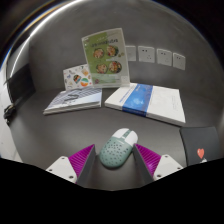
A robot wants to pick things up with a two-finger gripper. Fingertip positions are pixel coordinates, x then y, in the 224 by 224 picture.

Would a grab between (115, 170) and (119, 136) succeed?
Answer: No

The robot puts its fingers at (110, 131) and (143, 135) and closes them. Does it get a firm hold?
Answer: No

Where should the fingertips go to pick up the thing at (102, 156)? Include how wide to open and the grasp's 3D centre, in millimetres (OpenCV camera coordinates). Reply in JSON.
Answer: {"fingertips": [[105, 141], [135, 156]], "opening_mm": 81, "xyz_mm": [16, 85, 185]}

